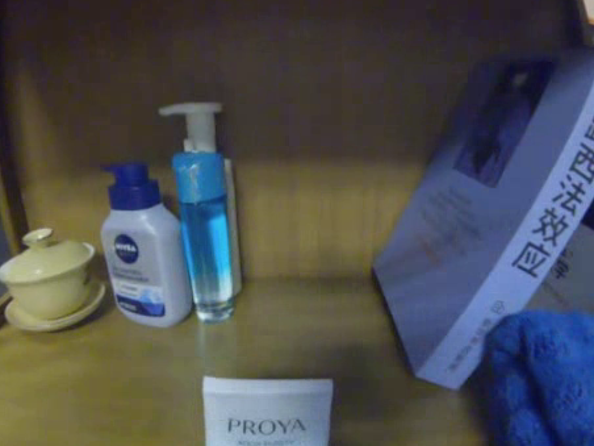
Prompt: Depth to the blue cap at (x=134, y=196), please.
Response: Roughly 28.0cm.

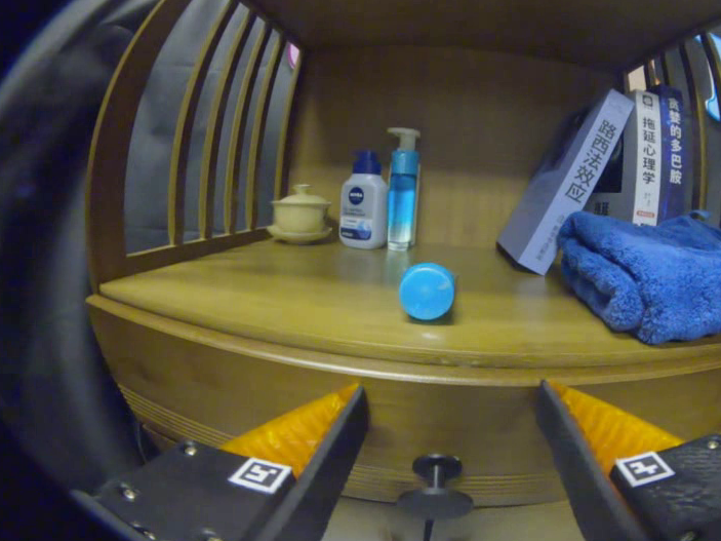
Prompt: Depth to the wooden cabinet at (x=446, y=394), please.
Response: Roughly 13.9cm.

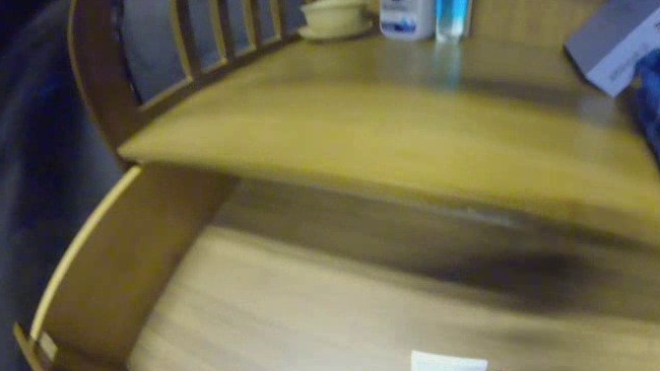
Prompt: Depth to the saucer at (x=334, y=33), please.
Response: Roughly 35.6cm.

